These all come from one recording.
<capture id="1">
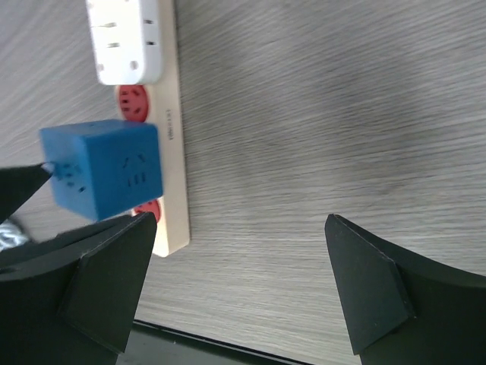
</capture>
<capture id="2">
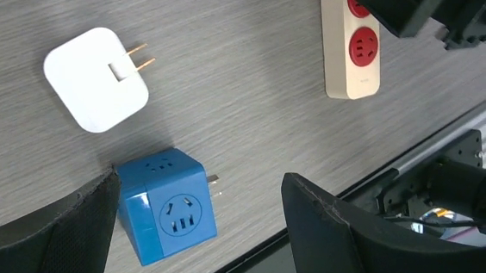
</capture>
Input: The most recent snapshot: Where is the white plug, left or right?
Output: left
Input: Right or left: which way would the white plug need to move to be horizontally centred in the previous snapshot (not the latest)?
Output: right
